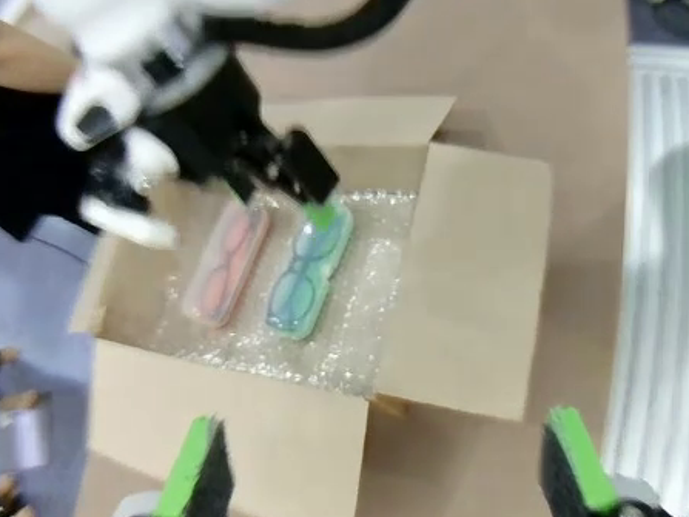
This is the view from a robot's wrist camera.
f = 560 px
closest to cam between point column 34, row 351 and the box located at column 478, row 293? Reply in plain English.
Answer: That would be the box located at column 478, row 293.
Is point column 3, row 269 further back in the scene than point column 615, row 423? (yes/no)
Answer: yes
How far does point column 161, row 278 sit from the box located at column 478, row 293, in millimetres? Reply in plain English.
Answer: Just about 420 millimetres.
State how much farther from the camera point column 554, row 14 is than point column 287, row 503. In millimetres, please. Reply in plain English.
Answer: by 203 millimetres
